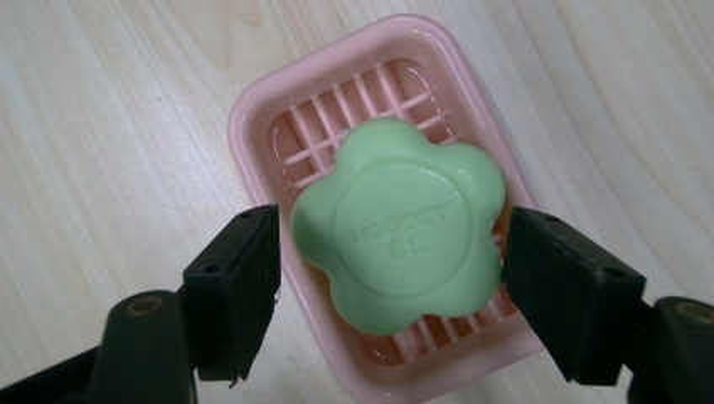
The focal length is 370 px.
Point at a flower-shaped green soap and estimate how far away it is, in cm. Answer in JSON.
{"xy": [393, 221], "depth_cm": 10.1}
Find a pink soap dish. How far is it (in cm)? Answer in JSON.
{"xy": [393, 71], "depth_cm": 13.2}
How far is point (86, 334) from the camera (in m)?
0.16
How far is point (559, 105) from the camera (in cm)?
14.7
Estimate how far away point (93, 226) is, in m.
0.16
